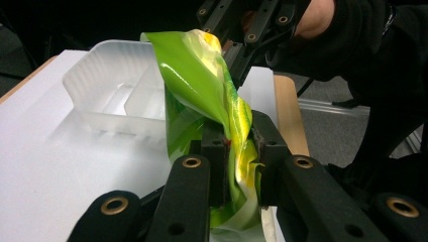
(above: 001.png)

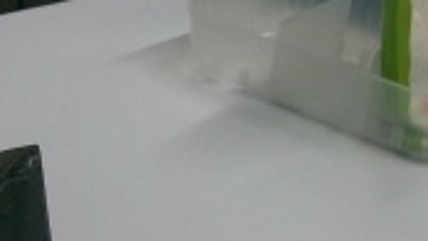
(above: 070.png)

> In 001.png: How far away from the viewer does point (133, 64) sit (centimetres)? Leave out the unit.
40.9
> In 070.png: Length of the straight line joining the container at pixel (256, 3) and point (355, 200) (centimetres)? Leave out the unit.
25.6
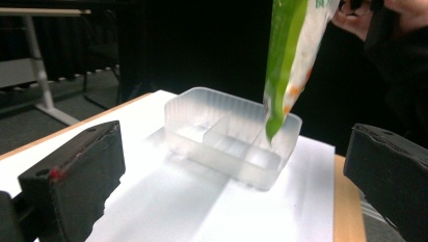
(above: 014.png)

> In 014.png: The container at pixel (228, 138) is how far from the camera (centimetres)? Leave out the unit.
49.9
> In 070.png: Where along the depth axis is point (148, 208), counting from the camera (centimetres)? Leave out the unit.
28.4
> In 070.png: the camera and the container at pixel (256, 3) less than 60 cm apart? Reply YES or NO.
YES.
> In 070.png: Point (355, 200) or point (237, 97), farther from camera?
point (237, 97)
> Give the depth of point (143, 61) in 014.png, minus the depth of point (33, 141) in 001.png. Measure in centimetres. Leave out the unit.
90.2
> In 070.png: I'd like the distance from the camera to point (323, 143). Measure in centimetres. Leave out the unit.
35.8
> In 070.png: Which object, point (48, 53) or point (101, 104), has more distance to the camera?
point (48, 53)
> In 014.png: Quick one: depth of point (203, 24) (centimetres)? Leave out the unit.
92.2
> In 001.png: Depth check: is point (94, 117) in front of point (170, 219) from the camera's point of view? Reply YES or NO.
NO.
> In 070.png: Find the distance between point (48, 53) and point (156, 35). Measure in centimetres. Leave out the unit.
10.3
